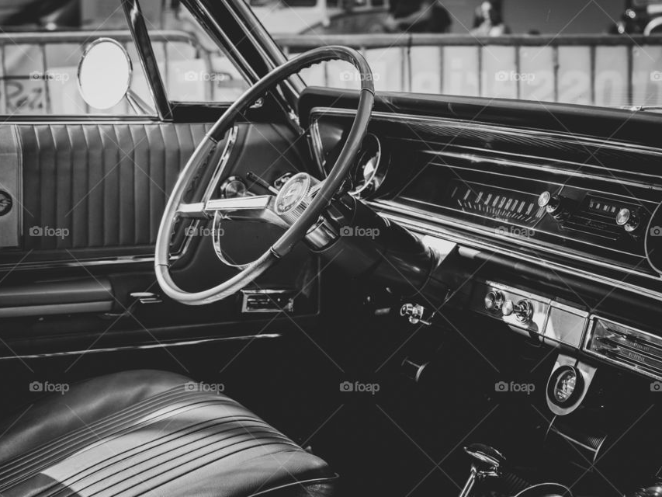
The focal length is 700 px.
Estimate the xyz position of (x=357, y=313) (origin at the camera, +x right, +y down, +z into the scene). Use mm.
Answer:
(78, 192, 2067)

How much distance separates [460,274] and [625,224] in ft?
1.45

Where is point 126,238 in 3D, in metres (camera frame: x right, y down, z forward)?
(-0.61, -0.03, 2.08)

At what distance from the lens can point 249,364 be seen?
85.3 inches

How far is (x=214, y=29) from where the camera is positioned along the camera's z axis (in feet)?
7.02

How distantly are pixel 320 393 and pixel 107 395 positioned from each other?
0.74 m

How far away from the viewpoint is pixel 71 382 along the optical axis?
201 cm

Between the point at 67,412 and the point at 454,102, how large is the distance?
1069 millimetres

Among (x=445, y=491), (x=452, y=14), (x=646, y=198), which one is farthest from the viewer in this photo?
(x=452, y=14)

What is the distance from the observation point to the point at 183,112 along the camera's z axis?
2.20m

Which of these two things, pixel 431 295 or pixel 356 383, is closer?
pixel 431 295

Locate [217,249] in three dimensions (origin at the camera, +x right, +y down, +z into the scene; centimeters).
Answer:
(-25, 0, 153)

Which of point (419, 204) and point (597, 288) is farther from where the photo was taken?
point (419, 204)

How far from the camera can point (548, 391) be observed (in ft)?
4.66

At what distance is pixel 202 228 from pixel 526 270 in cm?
103

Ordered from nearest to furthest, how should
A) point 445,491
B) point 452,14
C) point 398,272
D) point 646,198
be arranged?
point 646,198 → point 398,272 → point 445,491 → point 452,14

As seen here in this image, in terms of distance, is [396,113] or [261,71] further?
[261,71]

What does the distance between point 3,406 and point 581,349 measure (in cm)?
153

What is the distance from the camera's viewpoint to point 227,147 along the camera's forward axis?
1964 millimetres

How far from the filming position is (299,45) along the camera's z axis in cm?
579

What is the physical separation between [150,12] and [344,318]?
3.83 metres

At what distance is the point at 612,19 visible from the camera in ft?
22.9

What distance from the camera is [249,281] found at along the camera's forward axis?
4.02ft
